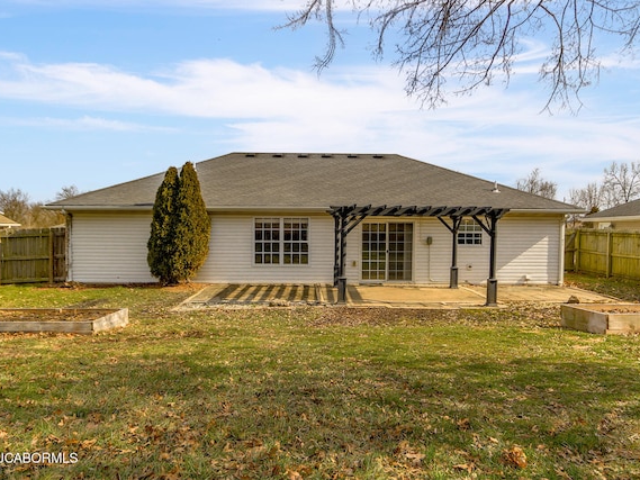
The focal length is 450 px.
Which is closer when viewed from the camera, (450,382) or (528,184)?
(450,382)

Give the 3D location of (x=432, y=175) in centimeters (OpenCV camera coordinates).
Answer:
(413, -236, 1663)

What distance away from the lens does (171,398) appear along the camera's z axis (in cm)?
429

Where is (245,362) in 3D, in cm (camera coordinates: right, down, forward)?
(-92, 151, 554)

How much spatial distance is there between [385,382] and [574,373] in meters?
2.25

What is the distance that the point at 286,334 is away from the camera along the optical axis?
7346 millimetres

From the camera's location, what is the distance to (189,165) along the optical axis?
43.4 ft

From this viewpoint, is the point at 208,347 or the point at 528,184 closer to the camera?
the point at 208,347

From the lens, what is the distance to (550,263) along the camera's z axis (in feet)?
48.1

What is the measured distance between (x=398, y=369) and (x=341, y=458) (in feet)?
7.25

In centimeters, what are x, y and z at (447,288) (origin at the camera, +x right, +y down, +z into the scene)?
(384, 146, 1370)

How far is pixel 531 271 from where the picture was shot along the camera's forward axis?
14.7 m

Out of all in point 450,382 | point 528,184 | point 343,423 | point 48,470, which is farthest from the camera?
point 528,184

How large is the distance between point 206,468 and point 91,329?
484 cm

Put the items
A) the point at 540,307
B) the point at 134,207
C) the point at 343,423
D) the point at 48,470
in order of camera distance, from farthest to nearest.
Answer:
the point at 134,207 → the point at 540,307 → the point at 343,423 → the point at 48,470

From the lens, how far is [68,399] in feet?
13.8

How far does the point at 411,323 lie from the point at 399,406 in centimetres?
443

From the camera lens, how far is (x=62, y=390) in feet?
14.6

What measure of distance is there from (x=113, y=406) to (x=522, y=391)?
13.0 feet

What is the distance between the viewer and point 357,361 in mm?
5682

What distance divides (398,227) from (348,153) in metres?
5.43

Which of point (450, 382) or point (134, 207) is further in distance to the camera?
point (134, 207)

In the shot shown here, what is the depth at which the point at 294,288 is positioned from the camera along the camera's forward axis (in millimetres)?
13488
